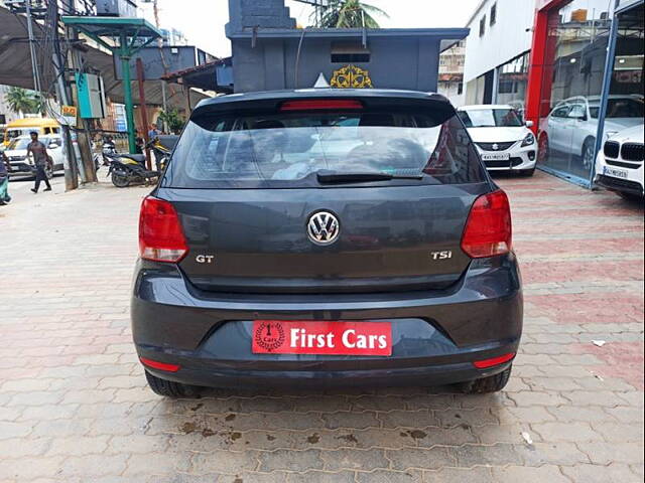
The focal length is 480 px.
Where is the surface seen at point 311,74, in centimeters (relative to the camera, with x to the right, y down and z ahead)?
(-24, -374, 1080)

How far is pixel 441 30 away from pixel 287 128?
29.4 ft

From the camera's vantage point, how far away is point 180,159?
2254mm

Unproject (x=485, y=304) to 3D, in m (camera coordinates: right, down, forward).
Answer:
(0.68, 0.26, 2.00)

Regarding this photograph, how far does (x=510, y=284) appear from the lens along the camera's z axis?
2.09m

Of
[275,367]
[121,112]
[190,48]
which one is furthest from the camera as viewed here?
[121,112]

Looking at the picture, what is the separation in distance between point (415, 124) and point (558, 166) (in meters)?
10.1

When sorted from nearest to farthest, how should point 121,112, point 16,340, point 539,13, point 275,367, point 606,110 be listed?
1. point 275,367
2. point 16,340
3. point 606,110
4. point 539,13
5. point 121,112

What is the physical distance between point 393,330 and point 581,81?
34.3 feet

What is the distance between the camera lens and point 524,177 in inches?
437

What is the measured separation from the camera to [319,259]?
6.46 ft

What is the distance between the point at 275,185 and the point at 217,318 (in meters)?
0.61

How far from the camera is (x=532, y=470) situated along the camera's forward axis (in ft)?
6.88

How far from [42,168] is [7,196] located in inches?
86.6

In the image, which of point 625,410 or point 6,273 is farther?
point 6,273

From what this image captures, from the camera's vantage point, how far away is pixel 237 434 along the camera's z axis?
2.39m

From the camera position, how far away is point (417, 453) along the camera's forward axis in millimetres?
2227

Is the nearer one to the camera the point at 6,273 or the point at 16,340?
the point at 16,340

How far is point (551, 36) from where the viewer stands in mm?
11852

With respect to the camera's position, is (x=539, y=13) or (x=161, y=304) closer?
(x=161, y=304)

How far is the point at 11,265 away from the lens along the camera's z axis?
562cm

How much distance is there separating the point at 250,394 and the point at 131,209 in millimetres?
7523

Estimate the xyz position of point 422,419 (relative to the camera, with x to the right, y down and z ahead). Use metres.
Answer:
(0.52, 0.92, 2.48)
